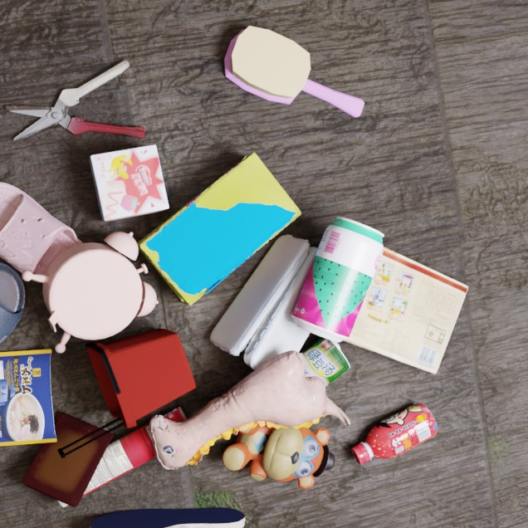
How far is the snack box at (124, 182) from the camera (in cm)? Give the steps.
Edge pixels: (122, 149), (136, 216)
Physical span parallel to the image plane ~ 9.8 cm
Apparent span = sqrt((136 - 122)**2 + (216 - 149)**2) = 68 px
Focal length ~ 760 px
Depth = focal length * physical span / apparent span = 760 * 9.8 / 68 = 109.5 cm
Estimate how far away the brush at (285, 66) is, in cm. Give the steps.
Edge pixels: (227, 48), (364, 107)
Physical span parallel to the image plane ~ 22.6 cm
Apparent span = sqrt((364 - 227)**2 + (107 - 48)**2) = 149 px
Depth = focal length * physical span / apparent span = 760 * 22.6 / 149 = 115.3 cm
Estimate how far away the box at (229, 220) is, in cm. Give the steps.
Edge pixels: (161, 275), (278, 181)
Physical span parallel to the image plane ~ 22.2 cm
Apparent span = sqrt((278 - 161)**2 + (275 - 181)**2) = 150 px
Depth = focal length * physical span / apparent span = 760 * 22.2 / 150 = 112.5 cm
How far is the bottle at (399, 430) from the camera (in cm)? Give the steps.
Edge pixels: (353, 455), (433, 414)
Physical span parallel to the image plane ~ 14.3 cm
Apparent span = sqrt((433 - 353)**2 + (455 - 414)**2) = 90 px
Depth = focal length * physical span / apparent span = 760 * 14.3 / 90 = 120.8 cm
